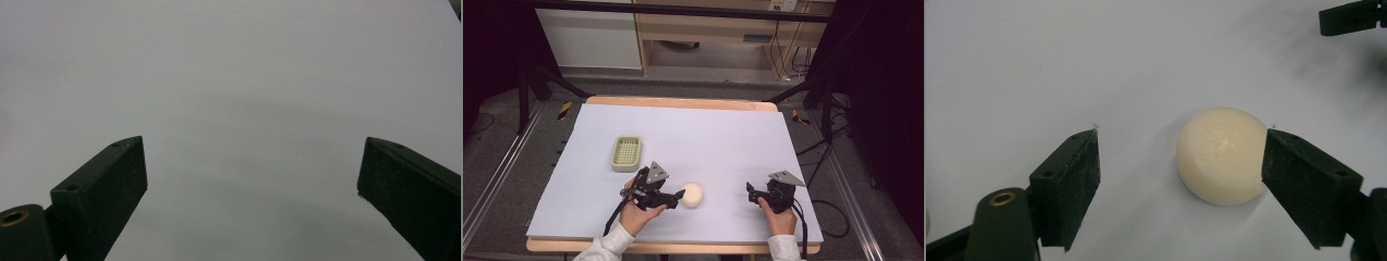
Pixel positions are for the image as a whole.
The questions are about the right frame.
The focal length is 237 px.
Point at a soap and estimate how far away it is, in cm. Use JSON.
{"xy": [1222, 153], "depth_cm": 14.9}
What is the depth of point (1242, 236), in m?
0.15
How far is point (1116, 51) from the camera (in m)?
0.25
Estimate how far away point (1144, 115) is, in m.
0.20
